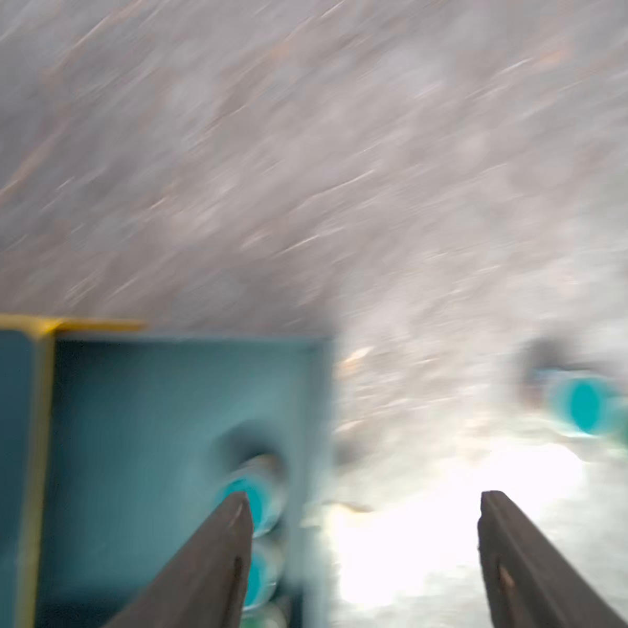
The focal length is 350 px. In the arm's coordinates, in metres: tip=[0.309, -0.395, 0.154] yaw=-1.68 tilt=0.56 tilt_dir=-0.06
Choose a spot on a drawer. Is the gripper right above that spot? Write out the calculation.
Drawer: pixel (157, 413)
Where the gripper would land: (366, 411)
Error right in the image ≈ -0.141 m
Error up in the image ≈ -0.001 m
Image right, in the arm's axes = (cos(yaw), sin(yaw)) = (cos(-1.68), sin(-1.68)) = (-0.109, -0.994)
Image up, in the arm's axes = (-sin(yaw), cos(yaw)) = (0.994, -0.109)
Move = error right * image right + error up * image up = -0.141 * (-0.109, -0.994) + (-0.001) * (0.994, -0.109) = (0.014, 0.140) m
Goal = tip + move = (0.309, -0.395) + (0.014, 0.140) = (0.323, -0.255) m
Distance to move = sqrt(0.014^2 + 0.140^2) = 0.141 m
Lined up (within 0.02 m)? 0.141 >= 0.02, so no
